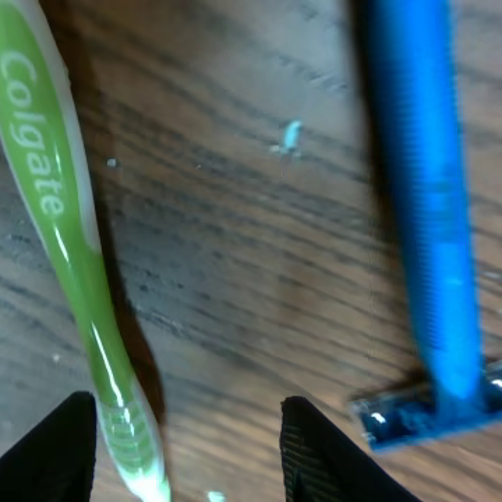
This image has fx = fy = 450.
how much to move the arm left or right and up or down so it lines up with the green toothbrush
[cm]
Approximately 2.6 cm to the left and 6.5 cm up.
